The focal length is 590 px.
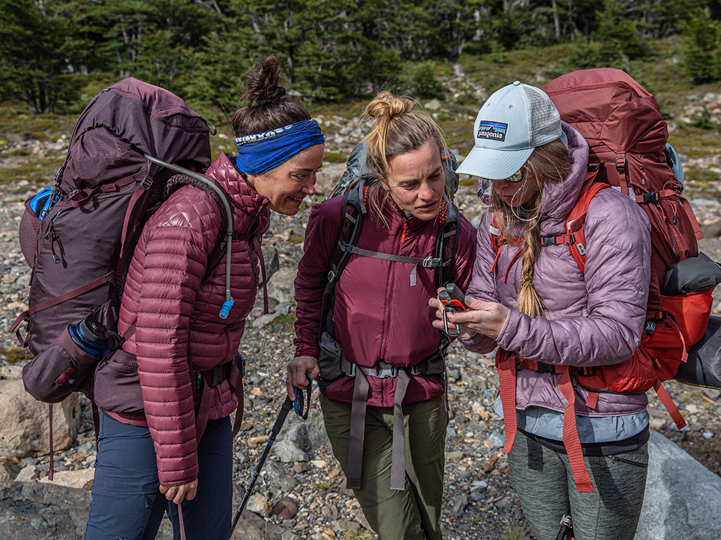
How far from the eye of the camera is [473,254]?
2.76 metres

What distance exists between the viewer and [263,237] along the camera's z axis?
28.3 feet

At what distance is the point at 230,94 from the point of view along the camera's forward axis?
70.0ft

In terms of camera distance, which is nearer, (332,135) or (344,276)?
(344,276)

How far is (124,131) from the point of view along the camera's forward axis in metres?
2.15

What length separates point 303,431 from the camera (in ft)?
14.8

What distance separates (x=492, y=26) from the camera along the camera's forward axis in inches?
1631

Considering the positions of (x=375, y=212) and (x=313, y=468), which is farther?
(x=313, y=468)

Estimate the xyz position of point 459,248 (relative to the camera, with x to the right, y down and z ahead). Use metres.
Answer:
(0.45, -0.10, 2.71)

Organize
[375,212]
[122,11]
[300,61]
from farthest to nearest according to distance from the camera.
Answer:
[122,11], [300,61], [375,212]

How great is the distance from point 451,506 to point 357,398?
5.72ft

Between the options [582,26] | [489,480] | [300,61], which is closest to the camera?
[489,480]

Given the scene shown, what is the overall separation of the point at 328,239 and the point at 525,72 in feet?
116

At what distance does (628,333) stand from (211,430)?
1.65 metres

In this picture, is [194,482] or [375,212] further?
[375,212]

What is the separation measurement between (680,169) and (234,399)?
2.01 m

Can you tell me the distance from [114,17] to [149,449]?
42.0 metres

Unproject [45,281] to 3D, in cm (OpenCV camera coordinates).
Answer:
(-114, 4, 216)

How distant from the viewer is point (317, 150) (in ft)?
7.61

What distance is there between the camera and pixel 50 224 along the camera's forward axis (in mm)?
2135

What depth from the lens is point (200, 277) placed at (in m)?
2.08

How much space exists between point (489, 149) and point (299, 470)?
9.59 feet

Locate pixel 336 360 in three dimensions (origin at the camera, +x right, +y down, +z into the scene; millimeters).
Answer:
(-112, 419, 2735)
